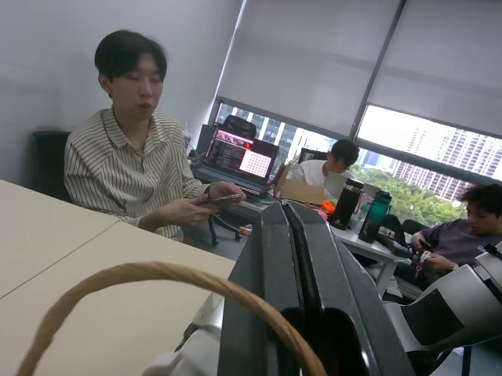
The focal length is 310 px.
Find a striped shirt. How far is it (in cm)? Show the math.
Location: (114, 179)
Opposite edges: (69, 192), (182, 137)
Apparent size = sqrt((182 - 69)^2 + (192 - 137)^2) = 126 px
Actual size: about 40.3 cm
Distance = focal length * actual size / apparent size = 310 * 40.3 / 126 = 99.2 cm
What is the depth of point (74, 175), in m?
0.885
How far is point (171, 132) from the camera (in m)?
1.074
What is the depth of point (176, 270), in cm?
6.4
